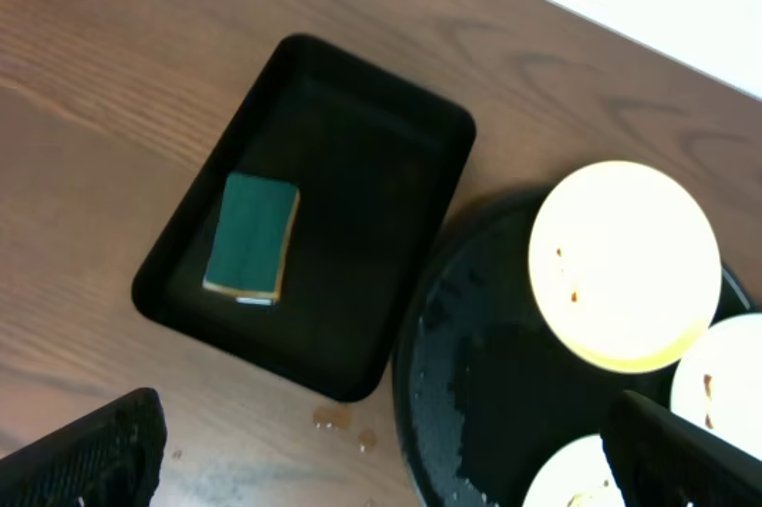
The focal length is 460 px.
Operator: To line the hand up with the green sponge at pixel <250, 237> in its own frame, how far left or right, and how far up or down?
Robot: Left 101 mm / down 71 mm
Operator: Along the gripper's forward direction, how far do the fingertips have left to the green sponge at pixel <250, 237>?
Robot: 244 mm
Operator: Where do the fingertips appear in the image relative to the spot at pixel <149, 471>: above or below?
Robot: Above
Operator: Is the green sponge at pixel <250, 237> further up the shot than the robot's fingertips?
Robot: Yes
